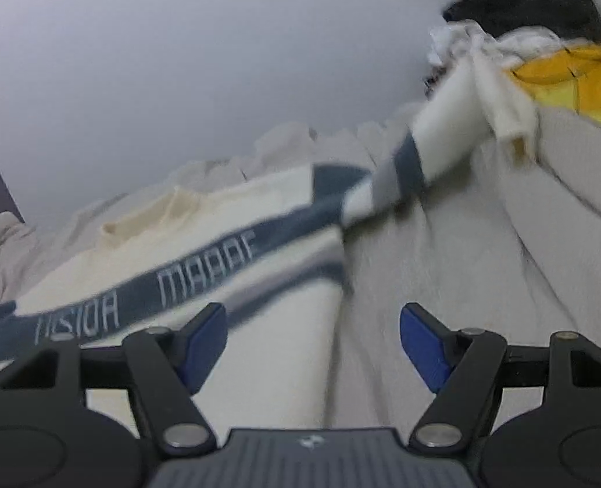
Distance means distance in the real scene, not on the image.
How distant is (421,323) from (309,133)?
0.679 m

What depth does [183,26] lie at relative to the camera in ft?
3.540

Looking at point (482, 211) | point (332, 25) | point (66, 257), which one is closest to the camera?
point (482, 211)

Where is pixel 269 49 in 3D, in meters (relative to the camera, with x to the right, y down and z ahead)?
(-0.088, -0.529, 1.097)

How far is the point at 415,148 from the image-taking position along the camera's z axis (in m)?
0.482

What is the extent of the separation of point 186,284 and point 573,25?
1.013 meters

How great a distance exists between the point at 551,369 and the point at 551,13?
110.7 centimetres

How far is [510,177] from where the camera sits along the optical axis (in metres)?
0.431

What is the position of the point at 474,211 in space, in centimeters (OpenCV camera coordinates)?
(18.6, -3.4, 43.9)

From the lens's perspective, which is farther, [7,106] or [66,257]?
[7,106]

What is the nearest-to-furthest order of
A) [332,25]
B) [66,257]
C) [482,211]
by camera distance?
[482,211]
[66,257]
[332,25]

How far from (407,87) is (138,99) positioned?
31.29 inches

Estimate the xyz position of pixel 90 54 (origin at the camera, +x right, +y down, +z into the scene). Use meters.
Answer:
(-0.658, -0.574, 1.138)

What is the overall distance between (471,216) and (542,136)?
0.137 m

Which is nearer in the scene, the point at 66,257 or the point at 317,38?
the point at 66,257

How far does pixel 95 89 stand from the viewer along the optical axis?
1.198 meters

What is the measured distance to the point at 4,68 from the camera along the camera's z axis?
1181 mm

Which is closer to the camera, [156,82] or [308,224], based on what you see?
[308,224]

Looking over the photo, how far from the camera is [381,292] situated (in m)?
0.386

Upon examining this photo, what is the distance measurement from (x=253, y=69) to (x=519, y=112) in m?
0.864

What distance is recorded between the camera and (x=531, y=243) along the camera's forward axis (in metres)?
0.363

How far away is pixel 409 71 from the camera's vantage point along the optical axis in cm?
109.7

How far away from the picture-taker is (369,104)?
3.792 ft
